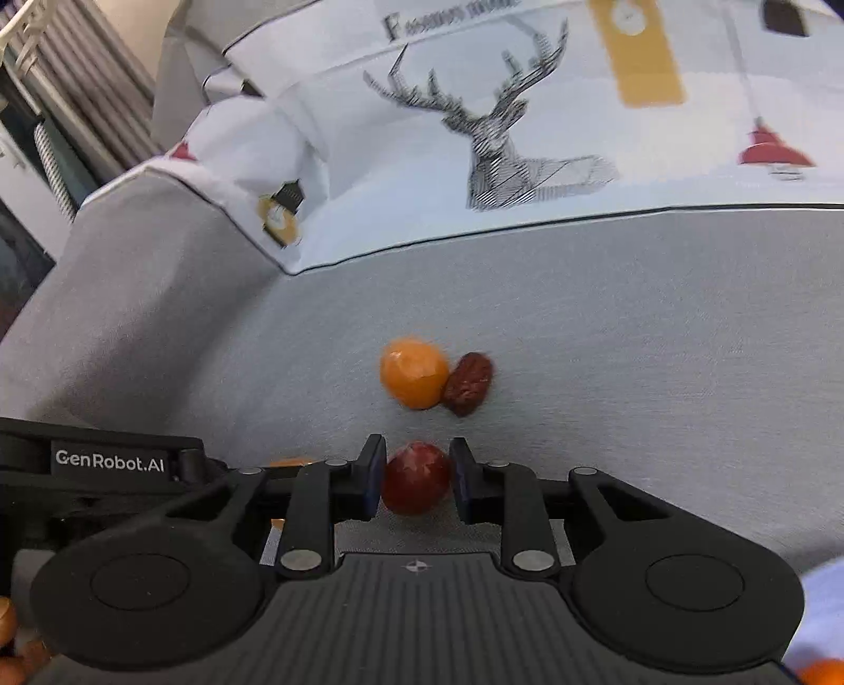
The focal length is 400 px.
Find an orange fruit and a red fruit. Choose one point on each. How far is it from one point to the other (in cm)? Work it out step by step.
Orange fruit: pixel (414, 369), depth: about 19.3 cm
Red fruit: pixel (417, 474), depth: about 12.9 cm
Gap in the image plane: about 3.3 cm
Depth gap = 19.3 - 12.9 = 6.4 cm
Total distance = sqrt(gap in the image plane^2 + depth gap^2) = sqrt(3.3^2 + 6.4^2) = 7.2 cm
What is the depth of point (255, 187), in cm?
31.6
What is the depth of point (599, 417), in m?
0.164
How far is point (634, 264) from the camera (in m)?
0.201
